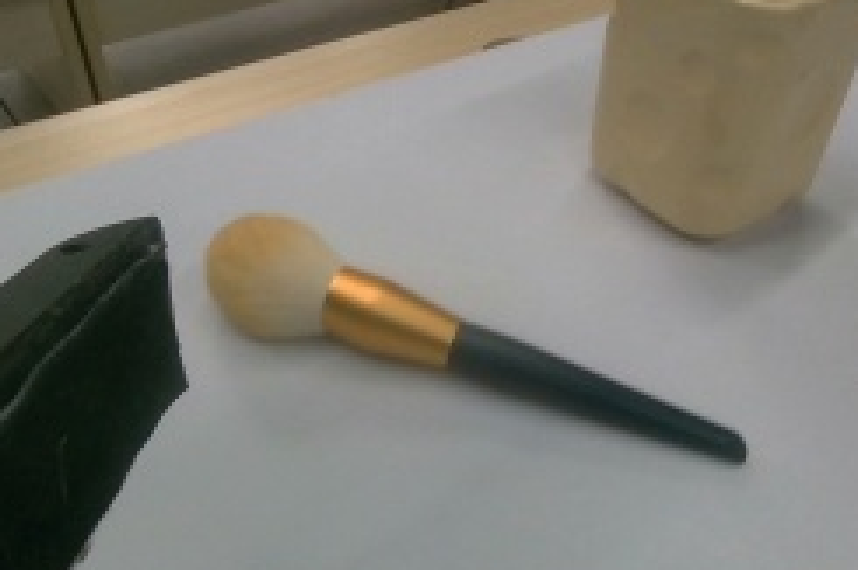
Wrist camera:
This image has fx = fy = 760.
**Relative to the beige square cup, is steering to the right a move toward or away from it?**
toward

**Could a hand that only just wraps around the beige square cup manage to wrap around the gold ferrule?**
yes

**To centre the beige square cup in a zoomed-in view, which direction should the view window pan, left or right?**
right

